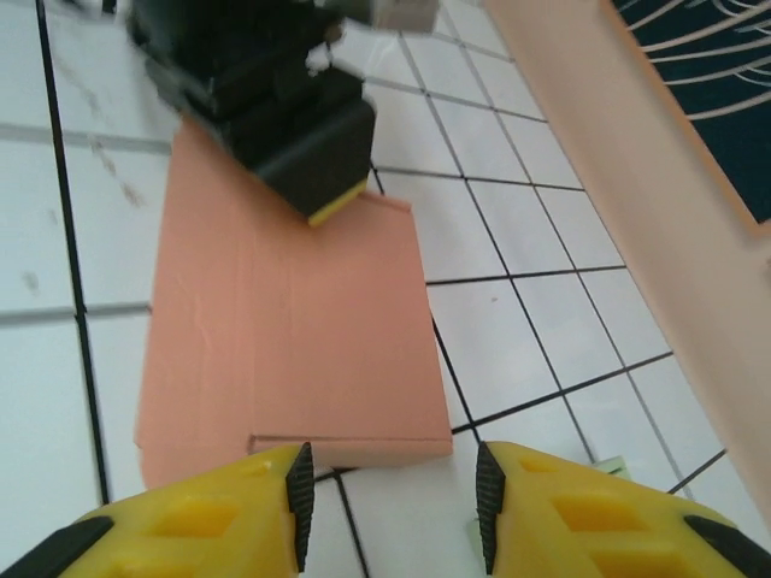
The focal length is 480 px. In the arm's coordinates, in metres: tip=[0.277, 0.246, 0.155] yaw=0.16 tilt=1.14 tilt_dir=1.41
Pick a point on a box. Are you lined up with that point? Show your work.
Box: at (289, 325)
Going straight down, the gripper lands at: (202, 541)
Offset right in the picture ≈ 0.010 m
Offset up in the picture ≈ 0.081 m
Picture right, in the arm's axes = (cos(yaw), sin(yaw)) = (cos(0.16), sin(0.16)) = (0.987, 0.159)
Picture up, in the arm's axes = (-sin(yaw), cos(yaw)) = (-0.159, 0.987)
Move = offset right × picture right + offset up × picture up = 0.010 × (0.987, 0.159) + 0.081 × (-0.159, 0.987) = (-0.003, 0.082) m
Goal = tip + move = (0.277, 0.246) + (-0.003, 0.082) = (0.274, 0.328) m
Length of the move = √((-0.003)² + 0.082²) = 0.082 m
Lined up (within 0.02 m)? 0.082 ≥ 0.02, so no
